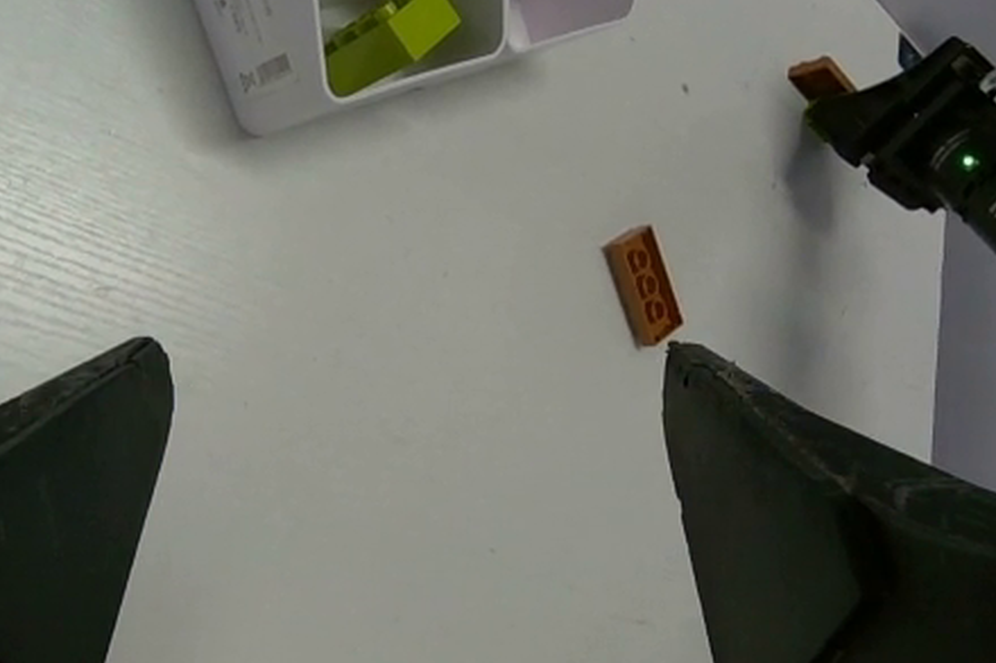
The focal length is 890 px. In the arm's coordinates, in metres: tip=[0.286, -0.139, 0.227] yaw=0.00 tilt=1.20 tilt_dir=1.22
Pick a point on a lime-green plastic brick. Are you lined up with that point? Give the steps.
Lime-green plastic brick: pixel (399, 32)
Where the gripper would land if lowered vertically: (23, 391)
Offset right in the image ≈ 0.103 m
Offset up in the image ≈ 0.138 m
Image right, in the arm's axes = (cos(yaw), sin(yaw)) = (cos(0.00), sin(0.00)) = (1.000, 0.000)
Image up, in the arm's axes = (-sin(yaw), cos(yaw)) = (0.000, 1.000)
Move = offset right × image right + offset up × image up = 0.103 × (1.000, 0.000) + 0.138 × (0.000, 1.000) = (0.103, 0.138) m
New position = tip + move = (0.286, -0.139) + (0.103, 0.138) = (0.389, -0.001) m
Length of the move = √(0.103² + 0.138²) = 0.172 m
Lined up (within 0.02 m)? 0.172 ≥ 0.02, so no
